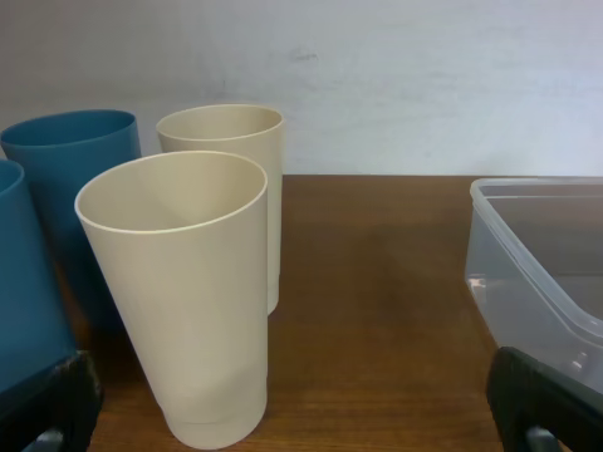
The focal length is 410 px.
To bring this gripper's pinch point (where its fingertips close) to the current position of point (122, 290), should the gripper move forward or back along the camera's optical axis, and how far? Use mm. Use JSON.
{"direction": "forward", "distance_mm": 87}

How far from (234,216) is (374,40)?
45.9 centimetres

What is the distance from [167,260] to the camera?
164 mm

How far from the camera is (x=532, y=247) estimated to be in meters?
0.384

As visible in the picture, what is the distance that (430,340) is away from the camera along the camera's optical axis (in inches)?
13.04

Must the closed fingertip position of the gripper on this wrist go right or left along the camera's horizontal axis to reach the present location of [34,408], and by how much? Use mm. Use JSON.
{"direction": "left", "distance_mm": 46}

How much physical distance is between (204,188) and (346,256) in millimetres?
228

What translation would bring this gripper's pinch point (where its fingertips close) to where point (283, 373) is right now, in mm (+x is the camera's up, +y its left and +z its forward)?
(-77, 12, 211)

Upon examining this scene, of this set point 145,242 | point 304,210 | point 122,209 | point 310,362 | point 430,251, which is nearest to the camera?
point 145,242

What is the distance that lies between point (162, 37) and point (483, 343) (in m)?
0.531

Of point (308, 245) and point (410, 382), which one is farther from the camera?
point (308, 245)

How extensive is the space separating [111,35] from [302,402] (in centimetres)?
53.2

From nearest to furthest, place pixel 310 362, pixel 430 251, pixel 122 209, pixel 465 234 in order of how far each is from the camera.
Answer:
pixel 122 209
pixel 310 362
pixel 430 251
pixel 465 234

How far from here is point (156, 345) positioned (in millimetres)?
197

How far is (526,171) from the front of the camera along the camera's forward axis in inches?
24.48

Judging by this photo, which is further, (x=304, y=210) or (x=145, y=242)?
(x=304, y=210)

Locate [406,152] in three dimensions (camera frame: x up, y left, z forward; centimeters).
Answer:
(11.1, -15.8, 61.5)

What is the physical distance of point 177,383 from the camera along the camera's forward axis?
0.213 meters

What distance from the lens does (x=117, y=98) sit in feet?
1.942

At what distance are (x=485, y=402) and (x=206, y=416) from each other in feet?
0.620

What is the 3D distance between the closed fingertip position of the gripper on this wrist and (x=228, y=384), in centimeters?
14.1

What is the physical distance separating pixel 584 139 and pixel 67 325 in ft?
2.239

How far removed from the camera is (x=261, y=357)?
0.234 metres

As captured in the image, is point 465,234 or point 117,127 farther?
point 465,234

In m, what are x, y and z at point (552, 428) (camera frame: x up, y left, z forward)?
(-0.037, -0.046, 0.074)

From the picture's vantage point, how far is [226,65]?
56.2 centimetres

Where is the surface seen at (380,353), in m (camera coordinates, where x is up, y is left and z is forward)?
(-0.101, -0.062, 0.321)
